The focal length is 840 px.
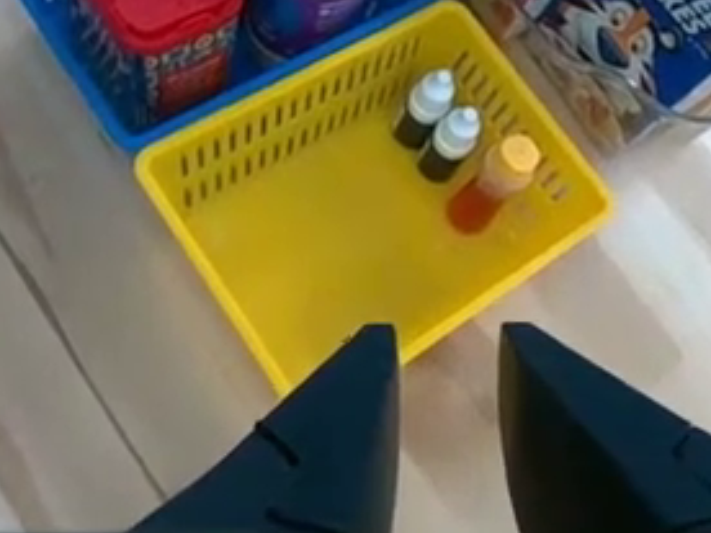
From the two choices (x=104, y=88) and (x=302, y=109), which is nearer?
(x=104, y=88)

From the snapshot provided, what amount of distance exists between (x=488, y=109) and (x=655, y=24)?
75 mm

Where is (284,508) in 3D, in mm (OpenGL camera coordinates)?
(-5, -17, -62)

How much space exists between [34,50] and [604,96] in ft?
0.83

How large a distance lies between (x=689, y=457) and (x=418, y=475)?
27.5cm

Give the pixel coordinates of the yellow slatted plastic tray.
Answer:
(338, 269)

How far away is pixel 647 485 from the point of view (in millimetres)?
65

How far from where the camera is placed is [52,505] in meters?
0.31

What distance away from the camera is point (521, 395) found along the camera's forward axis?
0.09 m

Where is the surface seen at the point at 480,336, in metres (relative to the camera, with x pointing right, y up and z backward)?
(0.054, -0.029, -0.360)

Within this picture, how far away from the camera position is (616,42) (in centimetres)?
35.3

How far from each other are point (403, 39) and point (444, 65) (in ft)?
0.11

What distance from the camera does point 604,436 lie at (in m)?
0.07

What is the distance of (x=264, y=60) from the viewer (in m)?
0.36

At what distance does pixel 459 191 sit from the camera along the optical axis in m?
0.36

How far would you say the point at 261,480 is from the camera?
0.219ft

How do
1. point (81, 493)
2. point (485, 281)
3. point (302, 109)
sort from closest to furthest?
1. point (81, 493)
2. point (302, 109)
3. point (485, 281)

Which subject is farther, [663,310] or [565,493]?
[663,310]
